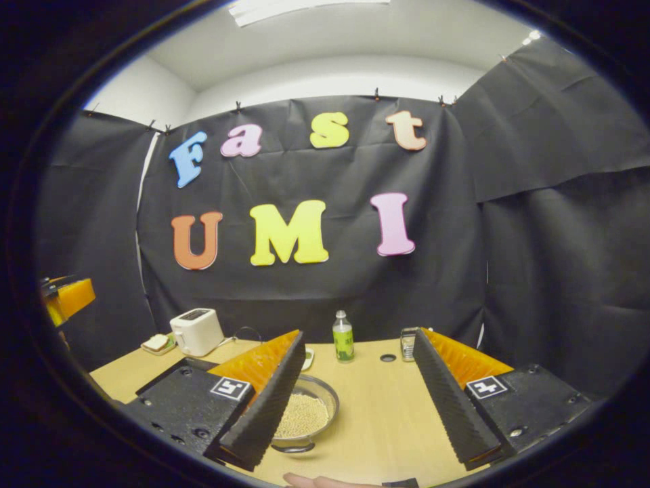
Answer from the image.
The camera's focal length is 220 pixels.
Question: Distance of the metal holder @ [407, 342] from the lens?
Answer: 22.5 inches.

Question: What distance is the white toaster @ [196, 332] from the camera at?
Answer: 24.8 inches.

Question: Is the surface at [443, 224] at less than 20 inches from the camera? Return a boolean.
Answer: False

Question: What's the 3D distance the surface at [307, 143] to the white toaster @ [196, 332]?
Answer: 42.5 inches.

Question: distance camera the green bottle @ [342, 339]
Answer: 24.0 inches.

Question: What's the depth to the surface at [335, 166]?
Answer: 38.9 inches.

